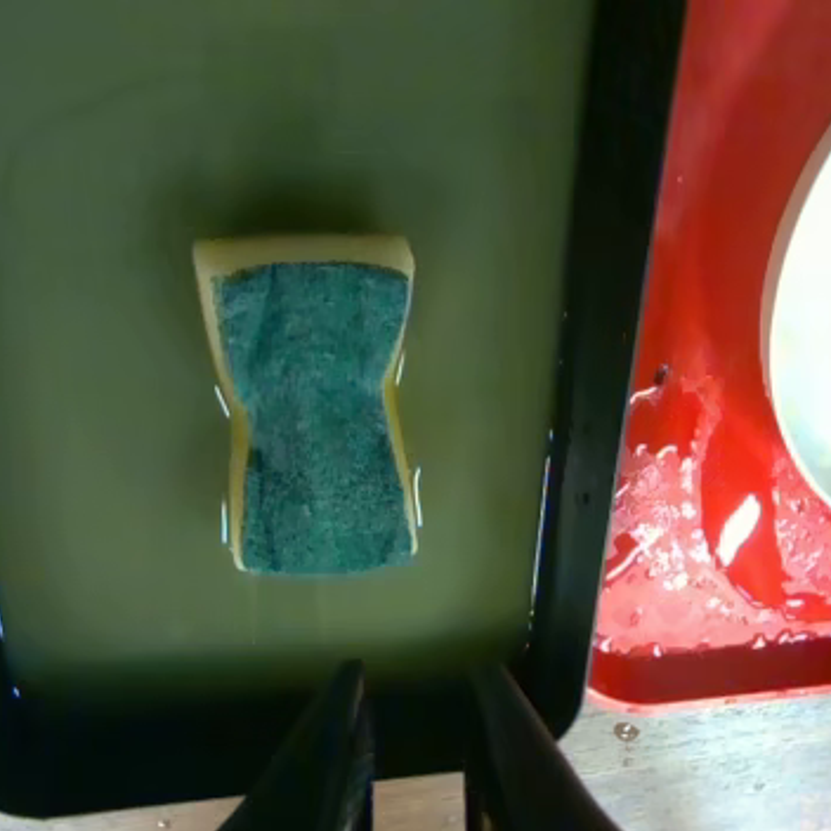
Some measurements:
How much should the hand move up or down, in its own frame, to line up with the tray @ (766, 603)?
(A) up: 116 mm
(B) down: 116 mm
(B)
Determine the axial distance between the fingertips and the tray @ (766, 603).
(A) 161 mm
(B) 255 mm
(A)
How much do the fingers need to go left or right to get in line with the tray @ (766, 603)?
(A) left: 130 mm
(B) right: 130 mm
(B)
